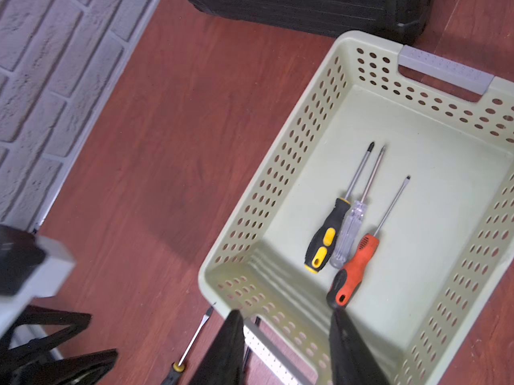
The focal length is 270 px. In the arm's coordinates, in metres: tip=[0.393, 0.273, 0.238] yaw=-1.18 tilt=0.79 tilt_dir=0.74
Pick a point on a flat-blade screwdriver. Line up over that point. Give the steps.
Flat-blade screwdriver: pixel (354, 220)
Spot straight below the gripper: (357, 277)
Error right in the image ≈ -0.002 m
Error up in the image ≈ 0.056 m
Image right, in the arm's axes = (cos(yaw), sin(yaw)) = (cos(-1.18), sin(-1.18)) = (0.381, -0.925)
Image up, in the arm's axes = (-sin(yaw), cos(yaw)) = (0.925, 0.381)
Move = error right · image right + error up · image up = -0.002 · (0.381, -0.925) + 0.056 · (0.925, 0.381) = (0.051, 0.023) m
Target = tip + move = (0.393, 0.273) + (0.051, 0.023) = (0.444, 0.296) m
Distance to move = √(0.051² + 0.023²) = 0.056 m
Lined up before moving (within 0.02 m)? 0.056 ≥ 0.02, so no
